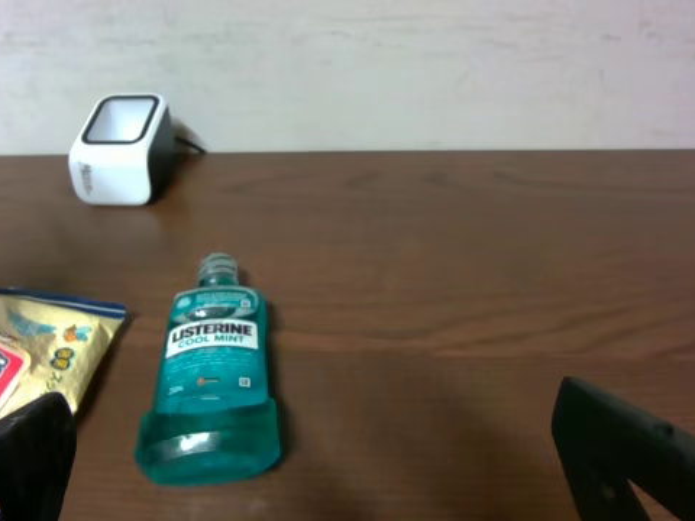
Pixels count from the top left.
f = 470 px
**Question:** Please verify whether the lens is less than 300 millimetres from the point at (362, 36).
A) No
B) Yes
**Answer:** A

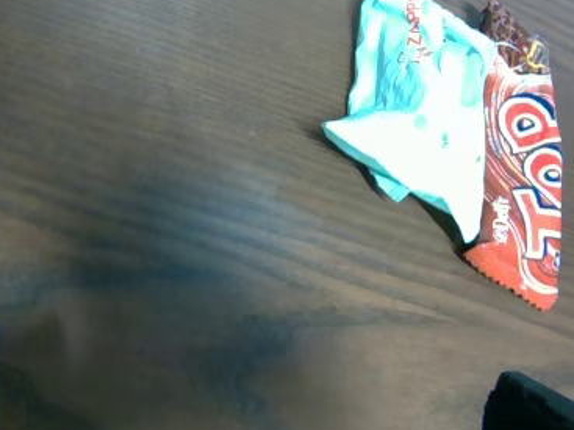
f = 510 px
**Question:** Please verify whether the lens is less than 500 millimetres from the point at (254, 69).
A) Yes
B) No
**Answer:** A

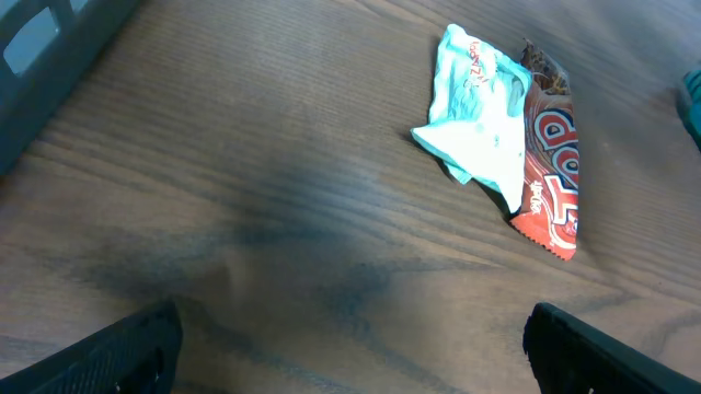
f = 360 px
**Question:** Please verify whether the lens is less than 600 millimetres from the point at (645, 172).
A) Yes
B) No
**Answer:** A

